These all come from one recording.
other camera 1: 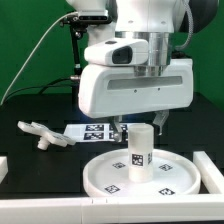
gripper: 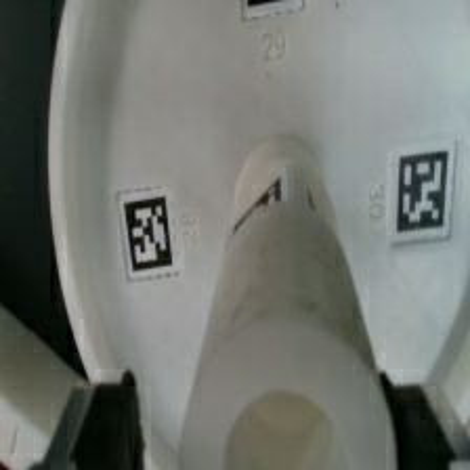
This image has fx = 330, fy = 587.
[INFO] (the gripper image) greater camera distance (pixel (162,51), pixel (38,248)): pixel (38,248)
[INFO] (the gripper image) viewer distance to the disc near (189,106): 15 centimeters
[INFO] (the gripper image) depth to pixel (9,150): 16 centimeters
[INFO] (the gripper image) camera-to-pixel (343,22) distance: 14 centimeters
